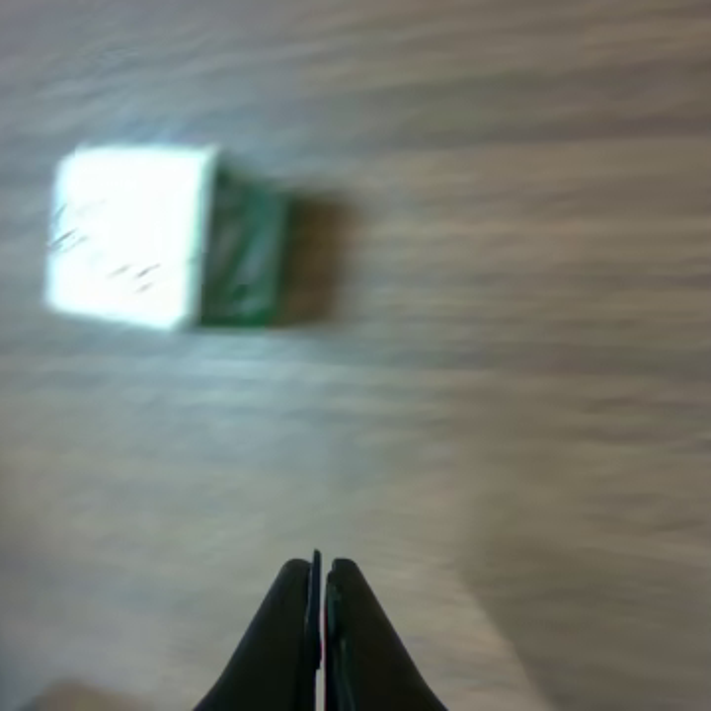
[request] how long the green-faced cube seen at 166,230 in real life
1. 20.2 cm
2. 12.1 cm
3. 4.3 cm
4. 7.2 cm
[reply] 3
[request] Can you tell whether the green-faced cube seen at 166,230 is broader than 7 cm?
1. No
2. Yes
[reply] 1
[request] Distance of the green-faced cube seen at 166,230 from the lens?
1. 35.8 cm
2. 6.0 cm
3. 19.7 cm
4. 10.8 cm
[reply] 4
